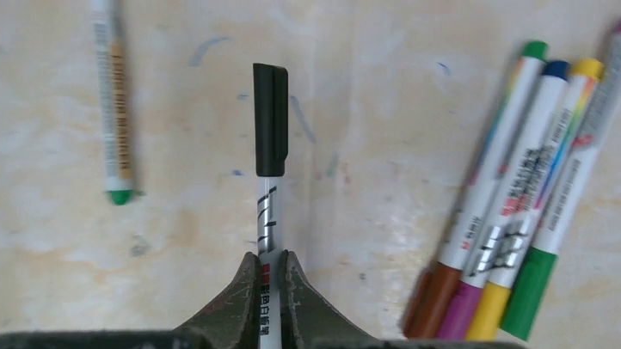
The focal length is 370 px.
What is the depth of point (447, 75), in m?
0.163
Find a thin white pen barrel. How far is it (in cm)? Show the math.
Location: (459, 241)
Edges: (450, 265), (533, 58)
Size in the image = sqrt((533 - 450)**2 + (265 - 58)**2) = 223 px
True size ~ 9.2 cm
Depth = focal length * true size / size in the image = 370 * 9.2 / 223 = 15.3 cm
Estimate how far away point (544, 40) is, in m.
0.158
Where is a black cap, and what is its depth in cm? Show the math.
Location: (269, 75)
Edges: (270, 65), (270, 176)
Size in the image = 176 - 65 = 111 px
True size ~ 3.9 cm
Depth = focal length * true size / size in the image = 370 * 3.9 / 111 = 13.0 cm
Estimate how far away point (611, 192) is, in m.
0.161
